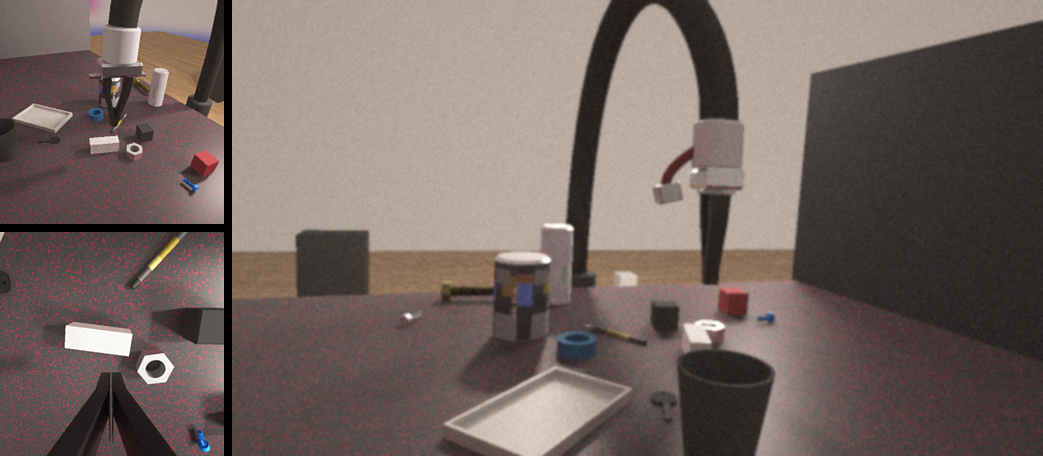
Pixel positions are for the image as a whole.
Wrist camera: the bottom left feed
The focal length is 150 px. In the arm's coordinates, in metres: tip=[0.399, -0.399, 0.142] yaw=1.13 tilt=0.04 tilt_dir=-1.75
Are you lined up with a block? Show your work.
Block: pixel (98, 338)
Where the gripper would land: (113, 347)
Gap right in the image ≈ -0.015 m
Gap up in the image ≈ 0.020 m
Image right, in the arm's axes = (cos(yaw), sin(yaw)) = (cos(1.13), sin(1.13)) = (0.427, 0.904)
Image up, in the arm's axes = (-sin(yaw), cos(yaw)) = (-0.904, 0.427)
Move = gap right * image right + gap up * image up = -0.015 * (0.427, 0.904) + 0.020 * (-0.904, 0.427) = (-0.024, -0.005) m
New position = tip + move = (0.399, -0.399) + (-0.024, -0.005) = (0.375, -0.404) m
Distance to move = sqrt((-0.024)^2 + (-0.005)^2) = 0.025 m
Lined up (within 0.02 m)? 0.025 >= 0.02, so no
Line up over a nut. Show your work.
Nut: pixel (157, 373)
Where the gripper would land: (113, 347)
Gap right in the image ≈ 0.059 m
Gap up in the image ≈ -0.031 m
Image right, in the arm's axes = (cos(yaw), sin(yaw)) = (cos(1.13), sin(1.13)) = (0.427, 0.904)
Image up, in the arm's axes = (-sin(yaw), cos(yaw)) = (-0.904, 0.427)
Move = gap right * image right + gap up * image up = 0.059 * (0.427, 0.904) + (-0.031) * (-0.904, 0.427) = (0.053, 0.040) m
New position = tip + move = (0.399, -0.399) + (0.053, 0.040) = (0.452, -0.359) m
Distance to move = sqrt(0.053^2 + 0.040^2) = 0.066 m
Lined up to begin with (within 0.02 m)? 0.066 >= 0.02, so no
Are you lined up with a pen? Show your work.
Pen: pixel (158, 259)
Where the gripper would land: (113, 347)
Gap right in the image ≈ 0.049 m
Gap up in the image ≈ 0.104 m
Image right, in the arm's axes = (cos(yaw), sin(yaw)) = (cos(1.13), sin(1.13)) = (0.427, 0.904)
Image up, in the arm's axes = (-sin(yaw), cos(yaw)) = (-0.904, 0.427)
Move = gap right * image right + gap up * image up = 0.049 * (0.427, 0.904) + 0.104 * (-0.904, 0.427) = (-0.073, 0.089) m
New position = tip + move = (0.399, -0.399) + (-0.073, 0.089) = (0.326, -0.310) m
Distance to move = sqrt((-0.073)^2 + 0.089^2) = 0.115 m
Lined up (within 0.02 m)? 0.115 >= 0.02, so no
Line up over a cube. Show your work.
Cube: pixel (210, 325)
Where the gripper would land: (113, 347)
Gap right in the image ≈ 0.099 m
Gap up in the image ≈ 0.037 m
Image right, in the arm's axes = (cos(yaw), sin(yaw)) = (cos(1.13), sin(1.13)) = (0.427, 0.904)
Image up, in the arm's axes = (-sin(yaw), cos(yaw)) = (-0.904, 0.427)
Move = gap right * image right + gap up * image up = 0.099 * (0.427, 0.904) + 0.037 * (-0.904, 0.427) = (0.009, 0.105) m
New position = tip + move = (0.399, -0.399) + (0.009, 0.105) = (0.408, -0.294) m
Distance to move = sqrt(0.009^2 + 0.105^2) = 0.105 m
Lined up to begin with (within 0.02 m)? 0.105 >= 0.02, so no
